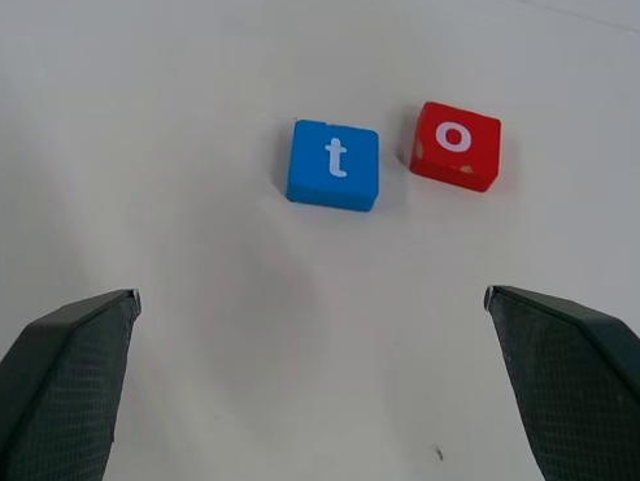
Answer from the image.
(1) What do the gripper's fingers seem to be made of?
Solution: They seem to be made of dark, textured rubber or plastic.
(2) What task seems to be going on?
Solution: Picking up or arranging lettered blocks
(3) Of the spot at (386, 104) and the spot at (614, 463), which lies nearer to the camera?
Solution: The closer one is the spot at (614, 463).
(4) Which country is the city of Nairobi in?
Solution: Kenya
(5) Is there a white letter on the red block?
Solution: Yes, the red block has a white letter on it.
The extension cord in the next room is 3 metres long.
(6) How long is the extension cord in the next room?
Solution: 3 metres
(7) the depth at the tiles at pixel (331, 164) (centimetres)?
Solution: 18.6 cm from the camera.
